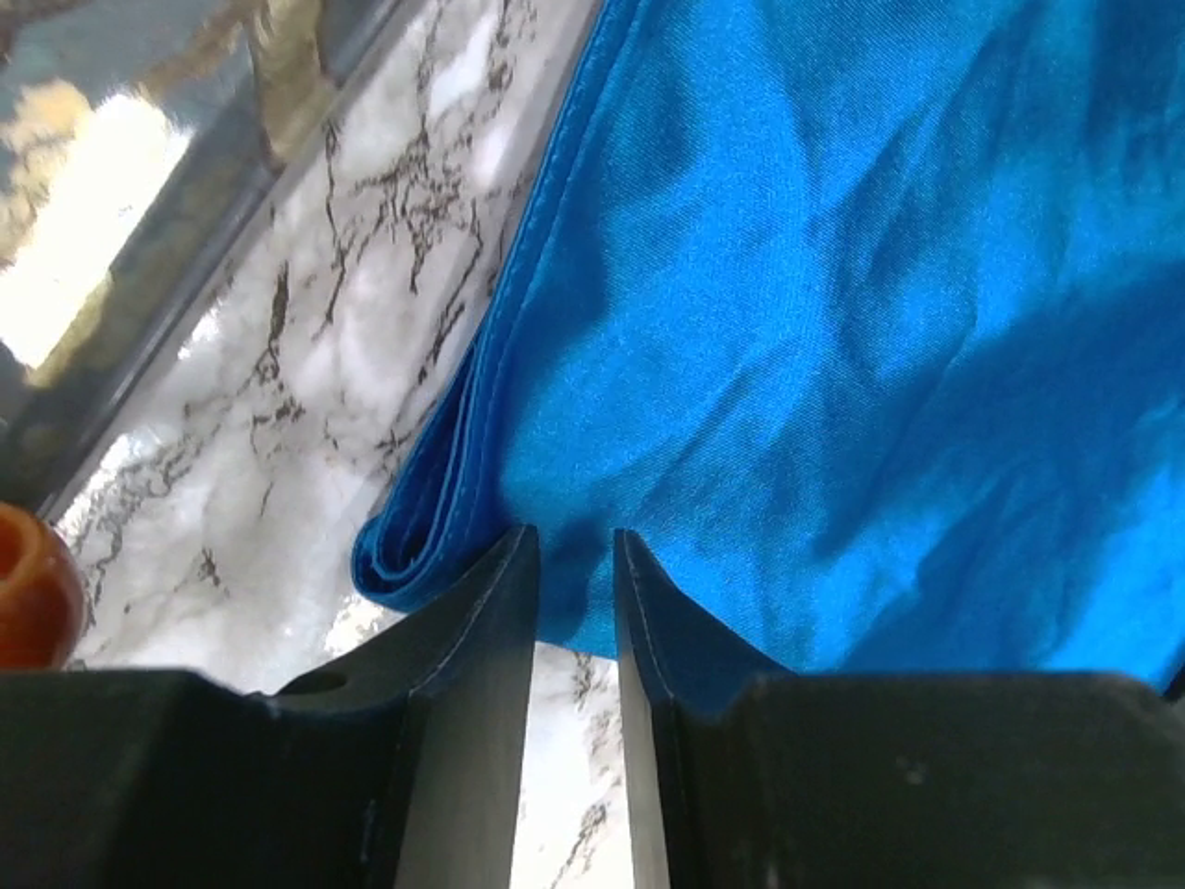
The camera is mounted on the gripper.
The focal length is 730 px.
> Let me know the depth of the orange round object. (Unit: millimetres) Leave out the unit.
81
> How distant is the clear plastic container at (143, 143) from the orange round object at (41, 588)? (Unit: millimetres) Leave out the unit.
67
